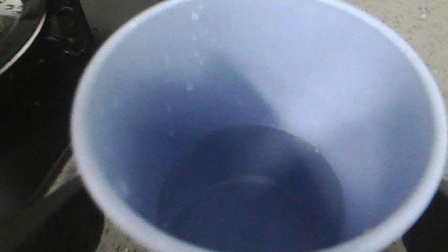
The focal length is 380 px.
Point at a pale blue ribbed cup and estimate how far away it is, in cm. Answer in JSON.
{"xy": [312, 89], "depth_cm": 13.4}
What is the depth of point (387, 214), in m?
0.087
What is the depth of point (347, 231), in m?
0.124
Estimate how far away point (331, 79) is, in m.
0.126
